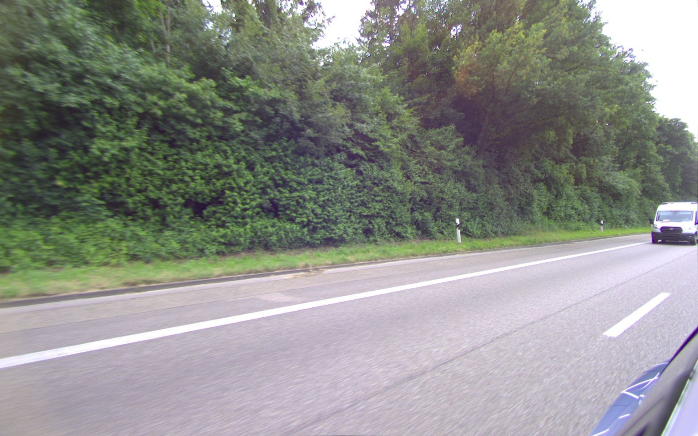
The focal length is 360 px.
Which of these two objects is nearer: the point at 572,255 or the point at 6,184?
the point at 6,184

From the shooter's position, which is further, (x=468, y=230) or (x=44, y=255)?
(x=468, y=230)

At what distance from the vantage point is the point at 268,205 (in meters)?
14.0

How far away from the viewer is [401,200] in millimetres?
17479

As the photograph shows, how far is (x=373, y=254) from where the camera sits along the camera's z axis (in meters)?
11.4

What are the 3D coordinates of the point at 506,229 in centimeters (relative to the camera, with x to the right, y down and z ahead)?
(970, 93, 2161)

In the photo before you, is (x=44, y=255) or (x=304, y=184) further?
(x=304, y=184)

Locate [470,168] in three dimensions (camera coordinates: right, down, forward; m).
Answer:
(7.13, -2.46, 20.36)

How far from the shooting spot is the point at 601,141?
37184 mm

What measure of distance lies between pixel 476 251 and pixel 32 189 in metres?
14.5

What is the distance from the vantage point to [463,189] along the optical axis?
774 inches

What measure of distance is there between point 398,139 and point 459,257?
5443 millimetres

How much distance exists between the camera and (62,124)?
30.0 feet

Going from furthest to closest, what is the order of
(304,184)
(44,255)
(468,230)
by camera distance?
(468,230) > (304,184) > (44,255)

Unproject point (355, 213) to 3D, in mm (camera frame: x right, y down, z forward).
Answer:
(441, -30, 13958)

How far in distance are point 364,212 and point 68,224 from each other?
30.1 feet

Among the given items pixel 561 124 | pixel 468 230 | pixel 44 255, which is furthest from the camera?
pixel 561 124

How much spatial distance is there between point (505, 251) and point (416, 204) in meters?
4.58

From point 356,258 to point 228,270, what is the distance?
3989 mm

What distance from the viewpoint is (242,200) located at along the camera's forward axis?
11.0 m

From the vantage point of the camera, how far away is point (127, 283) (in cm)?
701

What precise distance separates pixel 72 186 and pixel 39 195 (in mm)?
838

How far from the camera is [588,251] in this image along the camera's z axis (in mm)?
15697
